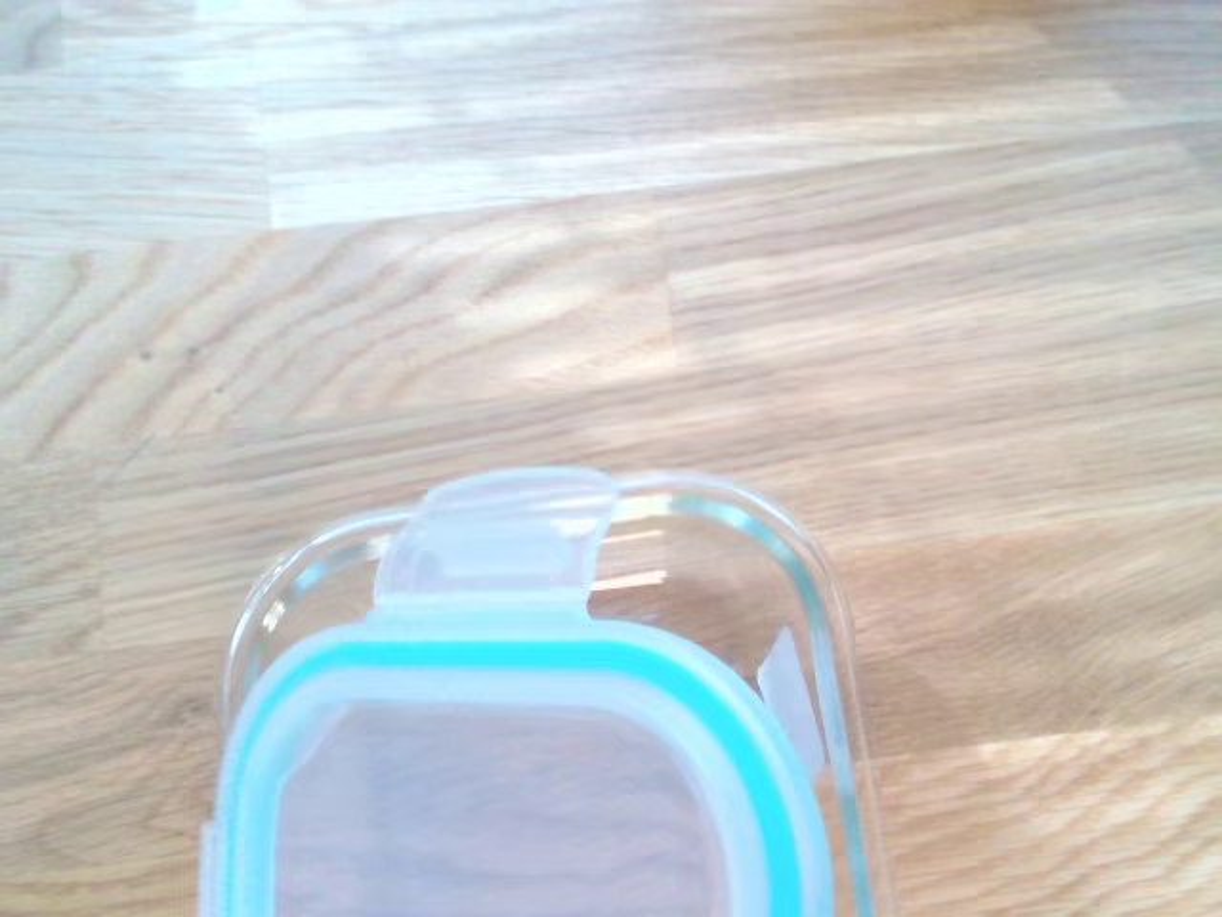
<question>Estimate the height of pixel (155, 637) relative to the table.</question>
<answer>It's 0.0 inches up.</answer>
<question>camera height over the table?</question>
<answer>The camera is at 11.5 inches.</answer>
